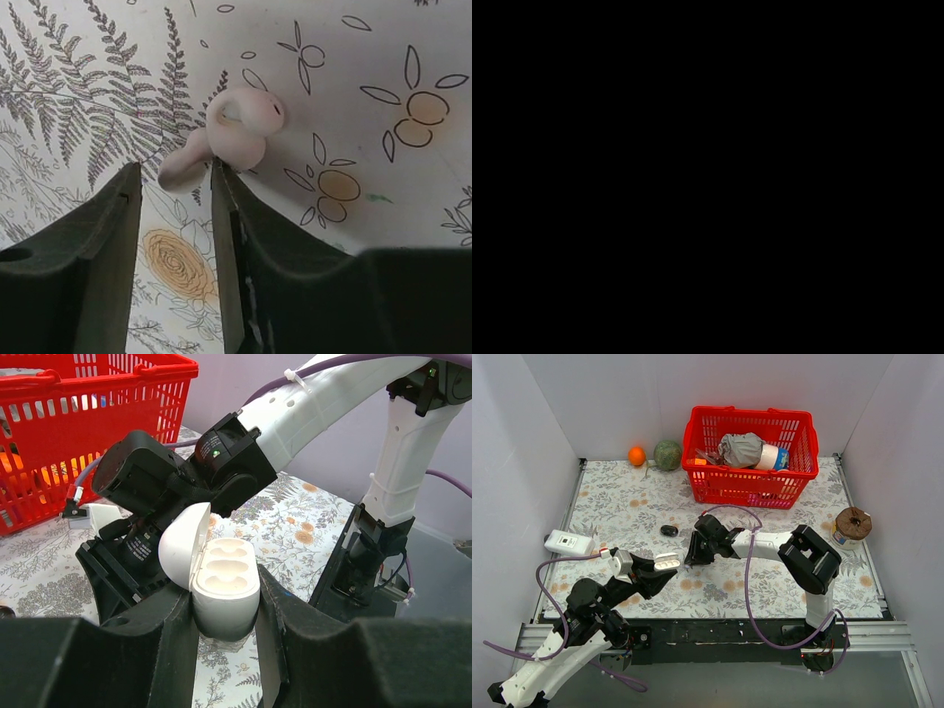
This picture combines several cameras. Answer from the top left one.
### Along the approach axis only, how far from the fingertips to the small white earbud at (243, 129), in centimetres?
Ignoring sideways offset, the small white earbud at (243, 129) is ahead of the fingertips along the gripper's axis by 0.5cm.

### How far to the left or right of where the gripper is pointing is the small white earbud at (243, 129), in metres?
The arm's lateral step to align the jaws with the small white earbud at (243, 129) is 0.021m to the right.

